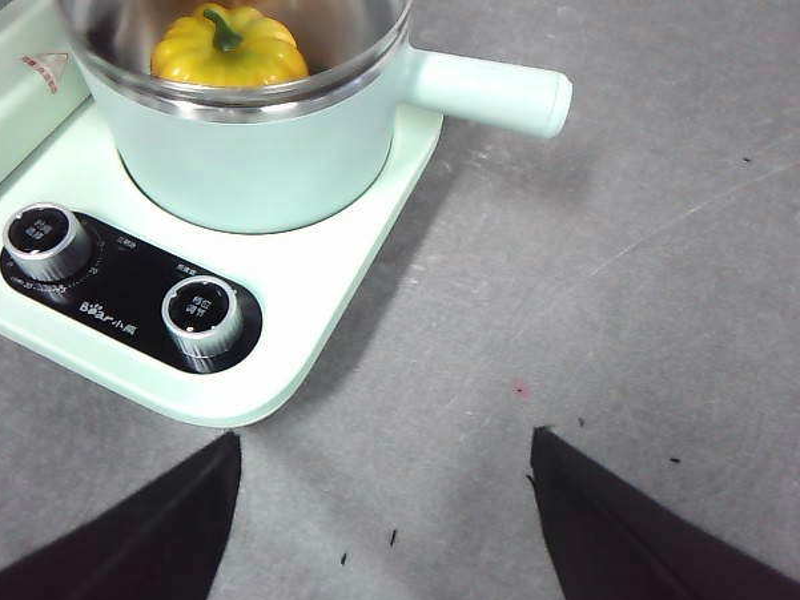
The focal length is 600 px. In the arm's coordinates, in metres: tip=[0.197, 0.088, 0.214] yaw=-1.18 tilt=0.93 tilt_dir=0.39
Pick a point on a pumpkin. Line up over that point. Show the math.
Pumpkin: pixel (229, 49)
Going straight down, the gripper lands at: (374, 585)
Gap right in the image: about -0.078 m
Gap up in the image: about 0.227 m
Image right, in the arm's axes = (cos(yaw), sin(yaw)) = (cos(-1.18), sin(-1.18)) = (0.381, -0.925)
Image up, in the arm's axes = (-sin(yaw), cos(yaw)) = (0.925, 0.381)
Move = gap right * image right + gap up * image up = -0.078 * (0.381, -0.925) + 0.227 * (0.925, 0.381) = (0.180, 0.159) m
Target = tip + move = (0.197, 0.088) + (0.180, 0.159) = (0.377, 0.247) m
Length of the move = sqrt(0.180^2 + 0.159^2) = 0.240 m
Lined up already (within 0.02 m)? 0.240 >= 0.02, so no
